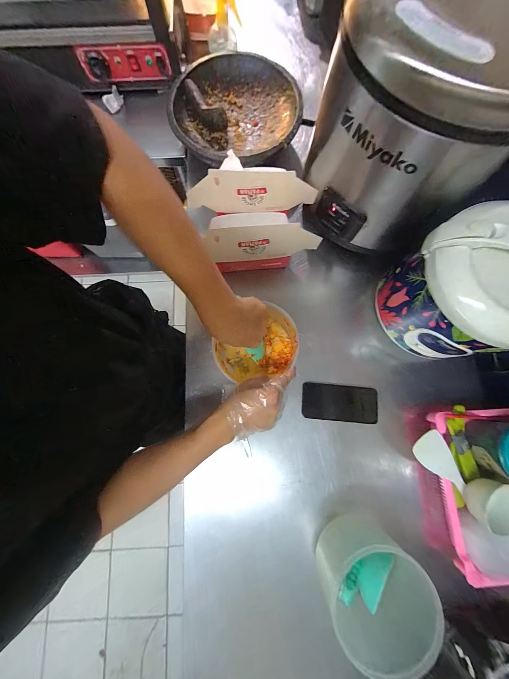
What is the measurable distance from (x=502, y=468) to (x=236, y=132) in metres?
0.990

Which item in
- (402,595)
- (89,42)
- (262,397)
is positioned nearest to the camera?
(262,397)

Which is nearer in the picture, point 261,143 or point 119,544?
point 261,143

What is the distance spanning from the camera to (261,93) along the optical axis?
24.75 inches

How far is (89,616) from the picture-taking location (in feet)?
3.873

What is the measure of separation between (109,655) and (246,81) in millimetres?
2394

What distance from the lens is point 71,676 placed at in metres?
1.109

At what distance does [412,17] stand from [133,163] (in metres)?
0.361

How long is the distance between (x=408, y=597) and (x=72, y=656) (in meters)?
1.747

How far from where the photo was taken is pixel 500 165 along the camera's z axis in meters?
0.351

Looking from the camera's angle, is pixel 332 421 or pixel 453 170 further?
pixel 332 421

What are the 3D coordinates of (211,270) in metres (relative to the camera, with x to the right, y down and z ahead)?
(-0.053, -0.086, 0.289)

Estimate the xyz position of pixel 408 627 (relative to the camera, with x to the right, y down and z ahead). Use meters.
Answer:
(0.261, 0.490, 0.392)

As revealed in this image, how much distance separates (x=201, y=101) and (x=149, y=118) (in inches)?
8.65

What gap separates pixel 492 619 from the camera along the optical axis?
16.96 inches

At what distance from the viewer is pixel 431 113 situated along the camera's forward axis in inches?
11.58

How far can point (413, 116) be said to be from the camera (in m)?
0.303

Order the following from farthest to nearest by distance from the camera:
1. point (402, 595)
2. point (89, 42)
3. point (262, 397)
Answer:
point (89, 42) → point (402, 595) → point (262, 397)

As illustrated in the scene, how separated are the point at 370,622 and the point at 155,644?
1367 mm

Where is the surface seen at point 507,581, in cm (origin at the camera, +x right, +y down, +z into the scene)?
(44.7, 42.6, 40.6)

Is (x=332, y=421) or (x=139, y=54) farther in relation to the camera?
(x=139, y=54)

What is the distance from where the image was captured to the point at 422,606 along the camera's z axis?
41.7cm

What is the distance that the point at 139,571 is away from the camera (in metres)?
1.224
